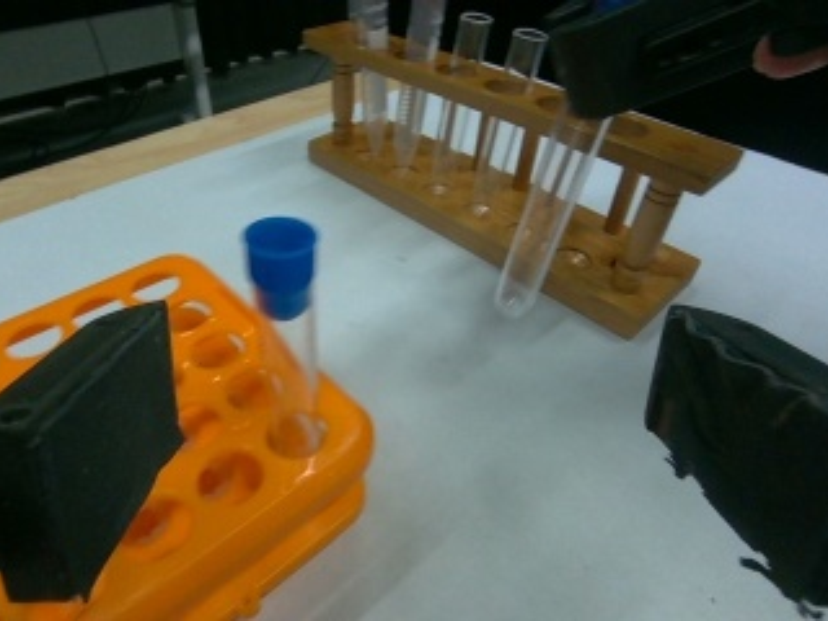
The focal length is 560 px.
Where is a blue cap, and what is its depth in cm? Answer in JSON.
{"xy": [280, 239], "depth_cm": 12.2}
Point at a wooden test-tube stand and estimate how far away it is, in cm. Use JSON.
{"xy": [617, 278], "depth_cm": 26.6}
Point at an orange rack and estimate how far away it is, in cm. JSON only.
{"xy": [247, 508], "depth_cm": 14.6}
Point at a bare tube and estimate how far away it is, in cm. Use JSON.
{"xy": [567, 161], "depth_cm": 15.0}
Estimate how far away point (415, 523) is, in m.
0.195
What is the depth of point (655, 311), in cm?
26.6
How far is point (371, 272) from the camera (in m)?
0.299
